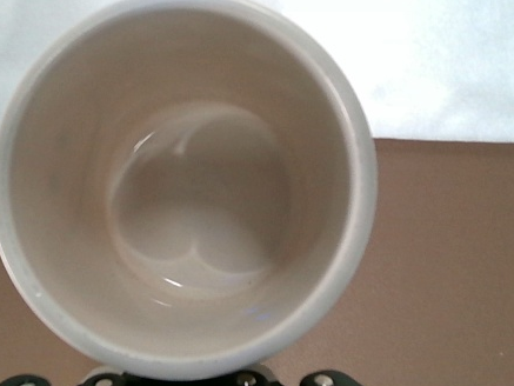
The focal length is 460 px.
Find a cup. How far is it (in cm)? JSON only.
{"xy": [181, 187], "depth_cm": 18.7}
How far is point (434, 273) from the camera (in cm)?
22.2
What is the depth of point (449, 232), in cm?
22.3
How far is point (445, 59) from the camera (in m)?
0.23
